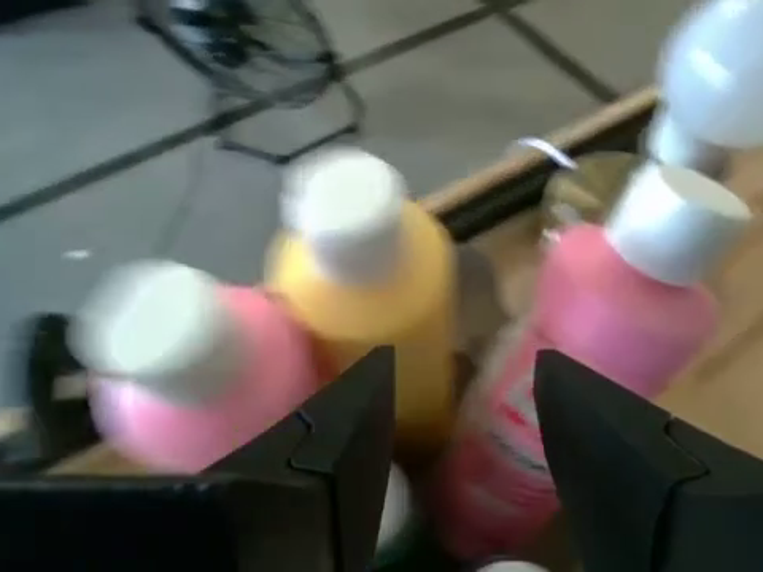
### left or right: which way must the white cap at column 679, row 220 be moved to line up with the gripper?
Left.

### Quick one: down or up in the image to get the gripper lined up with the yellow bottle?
Up.

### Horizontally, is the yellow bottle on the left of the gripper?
Yes.

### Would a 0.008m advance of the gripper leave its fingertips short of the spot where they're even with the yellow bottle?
Yes.

